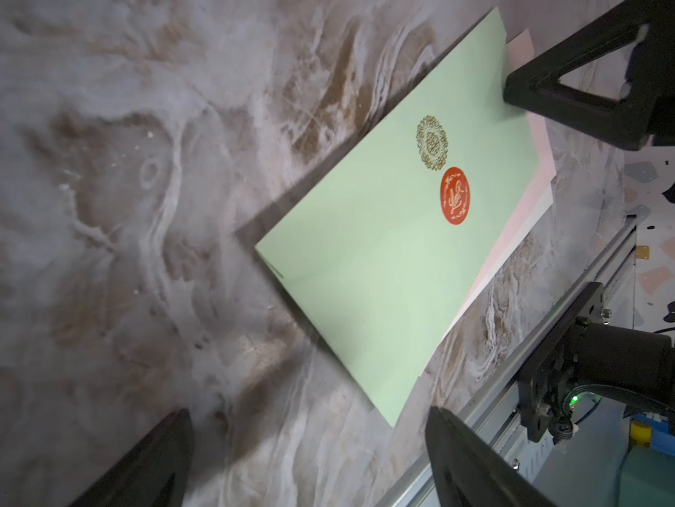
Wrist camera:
What's the sideways correction so the jaws line up with the green envelope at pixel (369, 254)?
3 centimeters to the right
Could you tell me the side and height adjustment to line the gripper up with the orange seal?
9 centimeters to the right, then 5 centimeters up
Measured only along the gripper's pointing direction, how far away from the fingertips is the orange seal?
11 centimeters
